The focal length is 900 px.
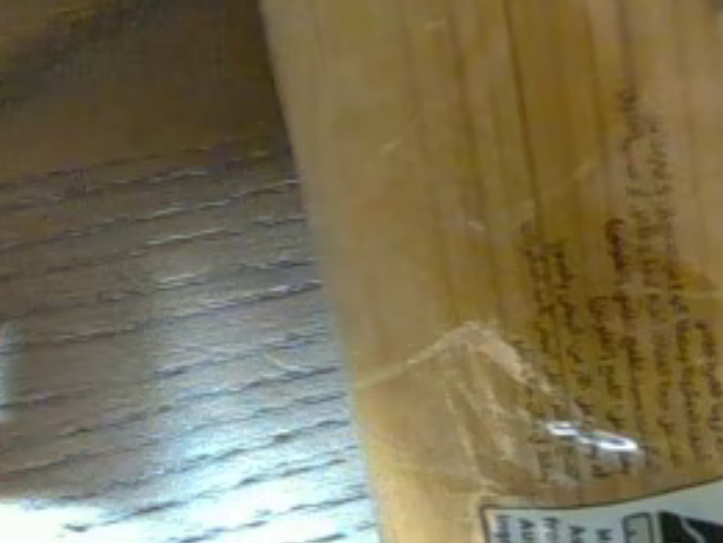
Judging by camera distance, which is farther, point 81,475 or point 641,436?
point 81,475

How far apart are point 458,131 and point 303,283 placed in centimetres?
4.4

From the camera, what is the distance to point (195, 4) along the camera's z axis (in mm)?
94

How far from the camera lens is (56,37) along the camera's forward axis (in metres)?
0.095

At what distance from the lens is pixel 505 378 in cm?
6.9

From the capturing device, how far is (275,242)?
10.3 cm

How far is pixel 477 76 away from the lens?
63 mm

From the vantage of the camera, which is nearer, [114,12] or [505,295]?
[505,295]

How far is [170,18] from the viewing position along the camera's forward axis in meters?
0.095

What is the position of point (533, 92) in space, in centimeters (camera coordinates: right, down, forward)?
(1.2, -1.3, 6.2)

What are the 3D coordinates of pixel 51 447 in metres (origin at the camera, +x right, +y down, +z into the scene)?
(-0.037, 0.021, 0.110)

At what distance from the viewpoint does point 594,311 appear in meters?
0.066

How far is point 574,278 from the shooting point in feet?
0.216

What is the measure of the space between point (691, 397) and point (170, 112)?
61 millimetres

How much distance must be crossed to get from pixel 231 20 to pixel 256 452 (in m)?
0.051

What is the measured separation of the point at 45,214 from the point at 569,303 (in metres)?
0.062

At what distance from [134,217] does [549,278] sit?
0.053 meters

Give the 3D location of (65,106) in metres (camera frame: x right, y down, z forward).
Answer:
(-0.032, -0.018, 0.097)

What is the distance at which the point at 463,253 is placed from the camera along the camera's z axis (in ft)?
0.221

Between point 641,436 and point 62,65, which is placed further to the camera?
point 62,65
